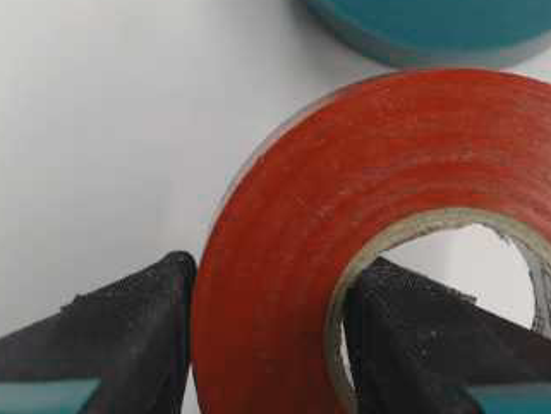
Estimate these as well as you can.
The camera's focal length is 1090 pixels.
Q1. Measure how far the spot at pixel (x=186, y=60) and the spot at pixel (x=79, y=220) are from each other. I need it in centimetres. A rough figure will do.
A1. It's about 4 cm.

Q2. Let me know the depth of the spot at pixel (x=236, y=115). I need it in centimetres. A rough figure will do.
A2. The camera is 22 cm from the spot at pixel (x=236, y=115).

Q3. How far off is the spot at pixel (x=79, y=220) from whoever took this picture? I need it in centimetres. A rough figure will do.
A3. I'd say 22 cm.

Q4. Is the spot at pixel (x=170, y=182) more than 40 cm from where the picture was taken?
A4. nope

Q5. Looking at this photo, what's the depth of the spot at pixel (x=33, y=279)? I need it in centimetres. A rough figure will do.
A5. 22 cm or so.

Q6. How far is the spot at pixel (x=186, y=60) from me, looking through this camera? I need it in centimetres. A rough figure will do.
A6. The depth is 22 cm.

